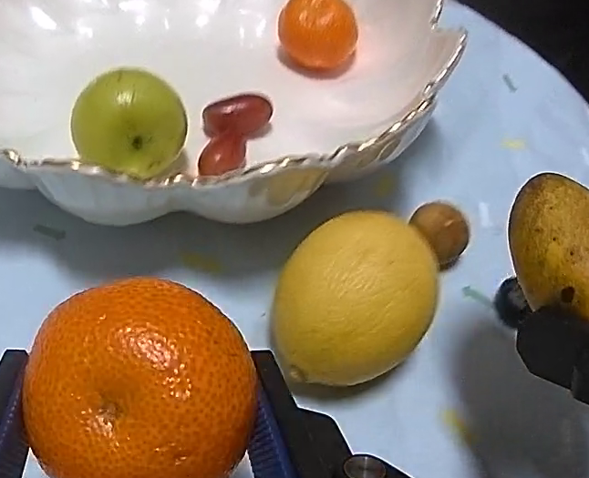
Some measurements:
**Question:** What is the direct line distance between the surface at 142,383 and the surface at 453,323 (mm)? Leave out the unit.
**Answer:** 159

**Question:** Work out which of the surface at 64,92 and the surface at 453,323 is closer to the camera.
**Answer:** surface at 453,323

**Question:** the depth at the surface at 142,383 (mm)? Leave out the unit.
**Answer:** 88

**Question:** What's the distance to the surface at 547,419 from the camera position (mm)? Leave out the unit.
**Answer:** 196

**Question:** Is the surface at 455,175 nearer to the point the photo was taken from than the surface at 494,106?
**Answer:** Yep

**Question:** distance from camera to the surface at 325,115 (mm)? Leave out the unit.
**Answer:** 281

